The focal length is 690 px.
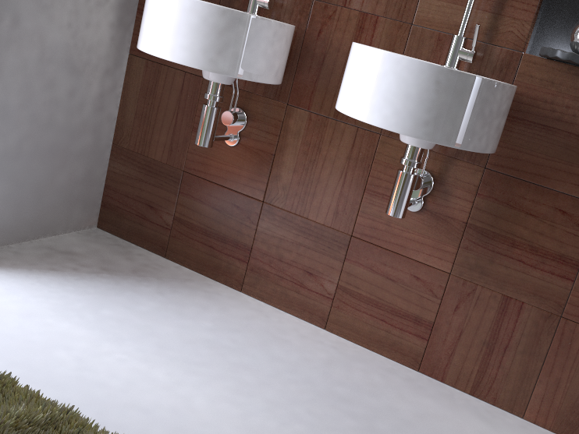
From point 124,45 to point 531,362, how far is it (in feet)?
5.33

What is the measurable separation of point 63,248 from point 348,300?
0.94 metres

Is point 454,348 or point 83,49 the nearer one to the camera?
point 454,348

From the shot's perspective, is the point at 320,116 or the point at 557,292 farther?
the point at 320,116

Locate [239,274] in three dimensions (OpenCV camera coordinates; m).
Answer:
(-0.16, 0.19, 2.28)

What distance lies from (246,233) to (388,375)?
25.3 inches

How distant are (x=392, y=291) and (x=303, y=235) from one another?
1.07ft

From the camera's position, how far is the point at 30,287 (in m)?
1.96

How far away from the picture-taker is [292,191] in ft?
7.05

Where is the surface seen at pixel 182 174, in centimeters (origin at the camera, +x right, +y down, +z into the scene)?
(-36, -14, 233)

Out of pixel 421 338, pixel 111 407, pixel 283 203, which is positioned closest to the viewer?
pixel 111 407

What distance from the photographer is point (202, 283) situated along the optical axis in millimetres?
2283

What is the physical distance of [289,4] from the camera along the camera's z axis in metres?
2.07

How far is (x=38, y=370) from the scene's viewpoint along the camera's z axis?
158 cm

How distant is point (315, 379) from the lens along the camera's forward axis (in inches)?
72.6

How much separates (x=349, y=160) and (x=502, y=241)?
1.64 feet

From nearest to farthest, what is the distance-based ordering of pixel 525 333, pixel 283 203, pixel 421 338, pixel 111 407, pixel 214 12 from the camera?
1. pixel 111 407
2. pixel 214 12
3. pixel 525 333
4. pixel 421 338
5. pixel 283 203

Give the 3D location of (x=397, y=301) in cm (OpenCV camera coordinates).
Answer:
(32, 25, 203)

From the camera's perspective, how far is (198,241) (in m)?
2.34

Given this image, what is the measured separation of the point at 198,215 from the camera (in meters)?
2.32

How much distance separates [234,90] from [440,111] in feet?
2.70

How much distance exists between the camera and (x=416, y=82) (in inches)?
59.3

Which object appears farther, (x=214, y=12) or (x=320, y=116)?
(x=320, y=116)
